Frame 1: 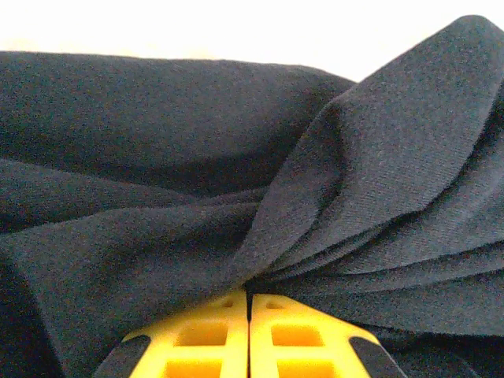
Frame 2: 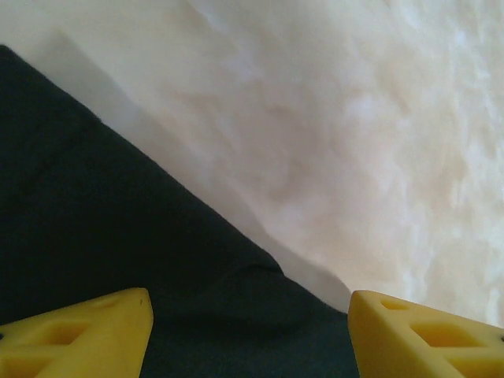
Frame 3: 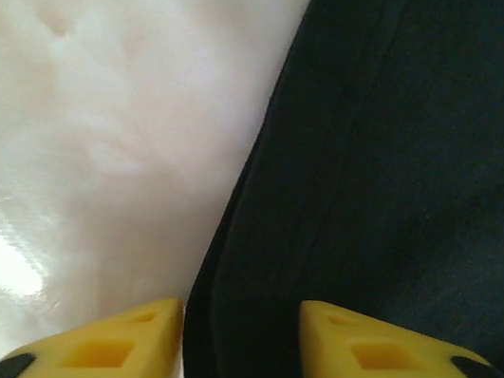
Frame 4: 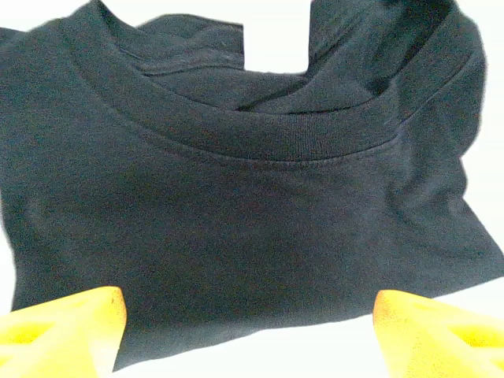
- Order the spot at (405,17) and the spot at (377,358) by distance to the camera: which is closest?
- The spot at (405,17)
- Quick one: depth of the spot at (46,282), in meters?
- About 0.144 meters
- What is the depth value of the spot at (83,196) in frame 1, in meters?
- About 0.094 meters
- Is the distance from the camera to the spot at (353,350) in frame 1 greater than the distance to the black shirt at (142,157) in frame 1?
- No
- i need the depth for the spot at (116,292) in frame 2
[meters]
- About 0.087 meters
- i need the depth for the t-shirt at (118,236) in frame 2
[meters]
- About 0.091 meters
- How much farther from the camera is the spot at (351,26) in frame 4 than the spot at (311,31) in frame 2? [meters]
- 0.024 meters
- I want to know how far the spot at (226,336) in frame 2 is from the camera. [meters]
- About 0.107 meters
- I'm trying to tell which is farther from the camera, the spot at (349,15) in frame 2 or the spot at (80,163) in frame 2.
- The spot at (349,15) in frame 2
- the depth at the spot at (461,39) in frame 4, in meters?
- About 0.148 meters
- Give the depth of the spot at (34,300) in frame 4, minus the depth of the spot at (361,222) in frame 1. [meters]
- 0.071 meters
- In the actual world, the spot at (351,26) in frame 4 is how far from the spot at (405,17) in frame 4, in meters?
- About 0.032 meters
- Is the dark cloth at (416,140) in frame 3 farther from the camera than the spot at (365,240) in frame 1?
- Yes
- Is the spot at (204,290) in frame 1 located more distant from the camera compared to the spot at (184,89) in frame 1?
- No
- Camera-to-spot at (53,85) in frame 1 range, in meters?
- About 0.101 meters
